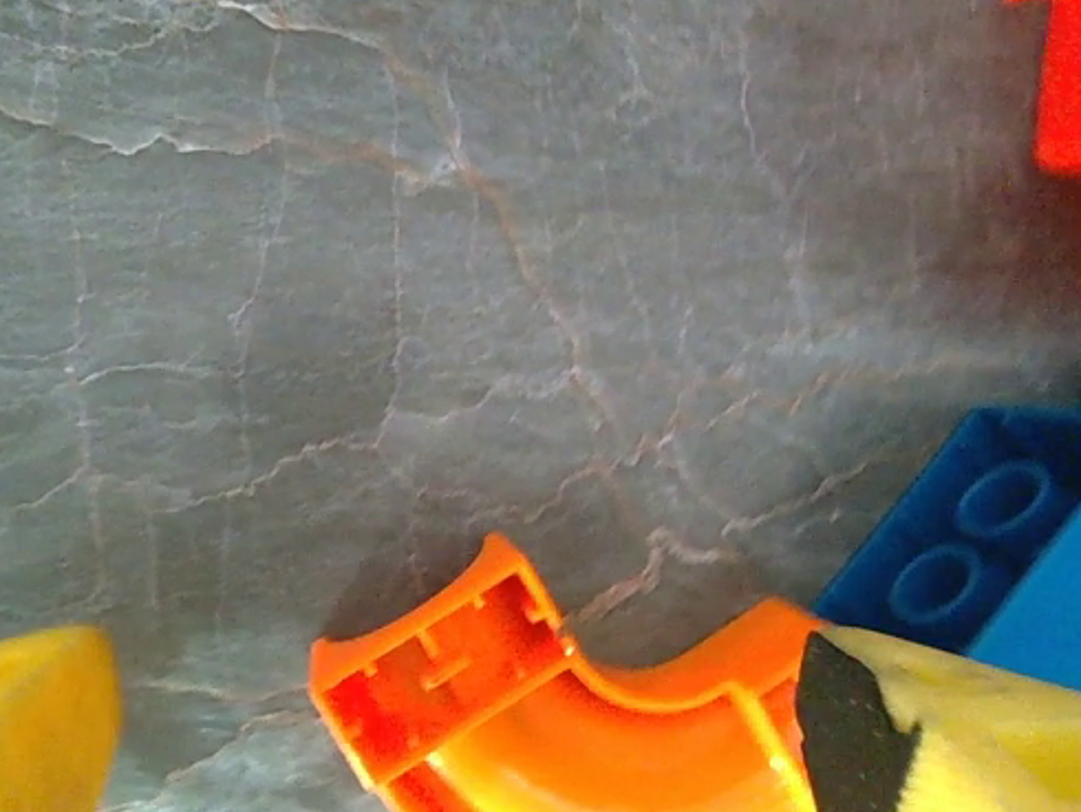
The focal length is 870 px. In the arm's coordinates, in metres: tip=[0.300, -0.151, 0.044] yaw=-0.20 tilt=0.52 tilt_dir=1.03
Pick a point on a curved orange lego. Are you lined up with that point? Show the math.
Curved orange lego: pixel (570, 742)
Where the gripper would land: (424, 633)
Gap right in the picture ≈ 0.021 m
Gap up in the picture ≈ -0.016 m
Picture right, in the arm's axes = (cos(yaw), sin(yaw)) = (cos(-0.20), sin(-0.20)) = (0.980, -0.199)
Picture up, in the arm's axes = (-sin(yaw), cos(yaw)) = (0.199, 0.980)
Move = gap right × picture right + gap up × picture up = 0.021 × (0.980, -0.199) + (-0.016) × (0.199, 0.980) = (0.017, -0.020) m
Target = tip + move = (0.300, -0.151) + (0.017, -0.020) = (0.317, -0.171) m
Distance to move = √(0.017² + (-0.020)²) = 0.026 m
Lined up (within 0.02 m)? 0.026 ≥ 0.02, so no
